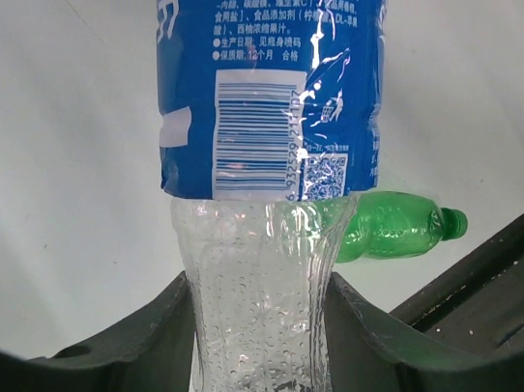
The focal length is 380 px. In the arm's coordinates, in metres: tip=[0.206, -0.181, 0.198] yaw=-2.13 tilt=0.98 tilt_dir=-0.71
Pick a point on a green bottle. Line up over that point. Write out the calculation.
Green bottle: pixel (394, 224)
Spot straight below the gripper: (263, 279)
Offset right in the image ≈ 0.137 m
Offset up in the image ≈ 0.038 m
Image right, in the arm's axes = (cos(yaw), sin(yaw)) = (cos(-2.13), sin(-2.13)) = (-0.531, -0.848)
Image up, in the arm's axes = (-sin(yaw), cos(yaw)) = (0.848, -0.531)
Move = offset right · image right + offset up · image up = 0.137 · (-0.531, -0.848) + 0.038 · (0.848, -0.531) = (-0.041, -0.136) m
Goal = tip + move = (0.206, -0.181) + (-0.041, -0.136) = (0.165, -0.317) m
Distance to move = √((-0.041)² + (-0.136)²) = 0.142 m
Lined up before the move (within 0.02 m)? 0.142 ≥ 0.02, so no
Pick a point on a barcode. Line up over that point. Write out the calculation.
Barcode: pixel (257, 134)
Spot straight below the gripper: (263, 279)
Offset right in the image ≈ -0.012 m
Offset up in the image ≈ 0.038 m
Image right, in the arm's axes = (cos(yaw), sin(yaw)) = (cos(-2.13), sin(-2.13)) = (-0.531, -0.848)
Image up, in the arm's axes = (-sin(yaw), cos(yaw)) = (0.848, -0.531)
Move = offset right · image right + offset up · image up = -0.012 · (-0.531, -0.848) + 0.038 · (0.848, -0.531) = (0.039, -0.010) m
Goal = tip + move = (0.206, -0.181) + (0.039, -0.010) = (0.245, -0.191) m
Distance to move = √(0.039² + (-0.010)²) = 0.040 m
Lined up before the move (within 0.02 m)? 0.040 ≥ 0.02, so no
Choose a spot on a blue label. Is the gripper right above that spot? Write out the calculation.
Blue label: pixel (270, 82)
Spot straight below the gripper: (263, 279)
Offset right in the image ≈ -0.010 m
Offset up in the image ≈ 0.050 m
Image right, in the arm's axes = (cos(yaw), sin(yaw)) = (cos(-2.13), sin(-2.13)) = (-0.531, -0.848)
Image up, in the arm's axes = (-sin(yaw), cos(yaw)) = (0.848, -0.531)
Move = offset right · image right + offset up · image up = -0.010 · (-0.531, -0.848) + 0.050 · (0.848, -0.531) = (0.048, -0.018) m
Goal = tip + move = (0.206, -0.181) + (0.048, -0.018) = (0.254, -0.199) m
Distance to move = √(0.048² + (-0.018)²) = 0.051 m
Lined up (within 0.02 m)? 0.051 ≥ 0.02, so no
